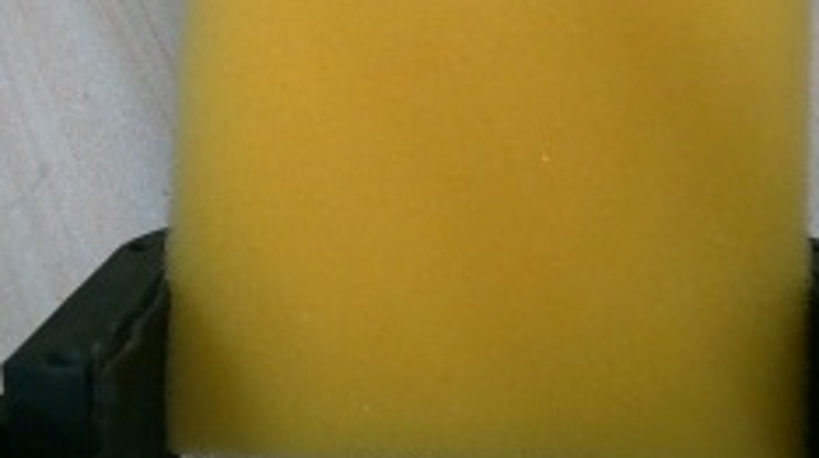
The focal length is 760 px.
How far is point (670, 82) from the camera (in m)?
0.076
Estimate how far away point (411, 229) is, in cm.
7.7
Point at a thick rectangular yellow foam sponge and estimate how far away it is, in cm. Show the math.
Location: (491, 246)
Endpoints: (180, 143), (803, 143)
Apparent size = 803 - 180 = 623 px
Actual size ≈ 6.4 cm
Depth = focal length · actual size / apparent size = 760 · 6.4 / 623 = 7.8 cm
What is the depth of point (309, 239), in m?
0.077
